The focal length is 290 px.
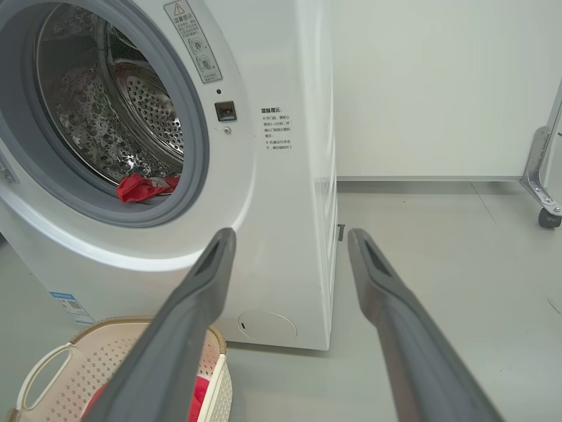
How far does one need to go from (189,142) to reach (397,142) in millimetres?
674

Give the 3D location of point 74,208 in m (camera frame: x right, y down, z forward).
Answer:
(-0.313, -0.004, 0.429)

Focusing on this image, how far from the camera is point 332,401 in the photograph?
450 mm

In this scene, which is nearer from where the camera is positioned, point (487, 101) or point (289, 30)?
point (289, 30)

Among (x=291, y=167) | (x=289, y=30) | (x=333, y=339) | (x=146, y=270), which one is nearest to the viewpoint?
(x=289, y=30)

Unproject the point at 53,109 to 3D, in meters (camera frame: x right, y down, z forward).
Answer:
(-0.362, -0.162, 0.443)

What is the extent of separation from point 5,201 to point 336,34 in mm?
750

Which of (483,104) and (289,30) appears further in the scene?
(483,104)

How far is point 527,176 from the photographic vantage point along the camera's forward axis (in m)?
0.796

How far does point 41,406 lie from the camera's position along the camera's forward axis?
378 mm

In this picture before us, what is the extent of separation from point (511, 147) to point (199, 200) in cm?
84.9

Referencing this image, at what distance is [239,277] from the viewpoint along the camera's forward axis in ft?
1.382

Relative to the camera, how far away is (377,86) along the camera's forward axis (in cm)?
74.9

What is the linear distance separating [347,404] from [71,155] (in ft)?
1.941

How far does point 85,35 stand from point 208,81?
1.487 ft

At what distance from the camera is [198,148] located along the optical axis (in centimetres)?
33.0

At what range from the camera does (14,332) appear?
2.120 feet

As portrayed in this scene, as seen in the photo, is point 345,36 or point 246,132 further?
point 345,36

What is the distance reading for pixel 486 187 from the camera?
90.5 centimetres

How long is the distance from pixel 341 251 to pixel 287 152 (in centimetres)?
49.2

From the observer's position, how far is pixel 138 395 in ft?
0.173

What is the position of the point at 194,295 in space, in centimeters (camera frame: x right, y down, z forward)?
(-2.3, 2.2, 7.5)

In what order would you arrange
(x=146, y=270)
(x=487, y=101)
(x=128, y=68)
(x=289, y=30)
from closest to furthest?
1. (x=289, y=30)
2. (x=146, y=270)
3. (x=128, y=68)
4. (x=487, y=101)
